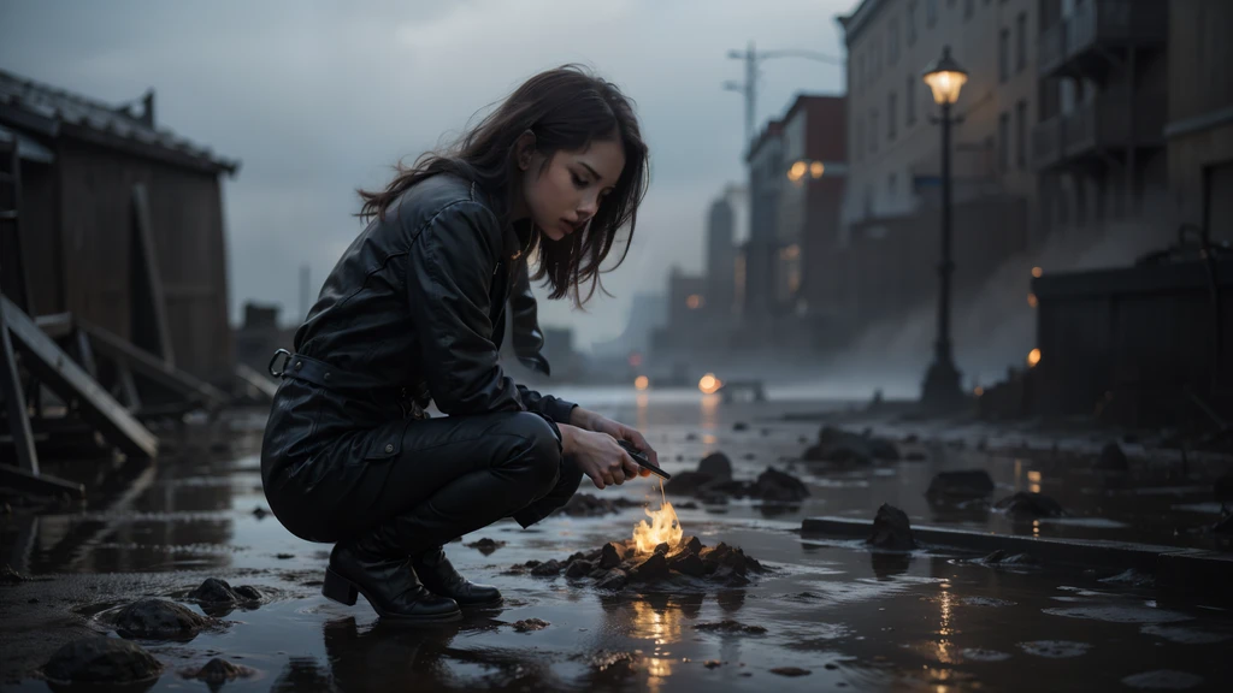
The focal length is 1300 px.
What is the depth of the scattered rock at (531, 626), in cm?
354.1
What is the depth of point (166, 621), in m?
3.512
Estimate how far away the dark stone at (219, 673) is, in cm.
295.7
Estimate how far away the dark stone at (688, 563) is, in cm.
432.4
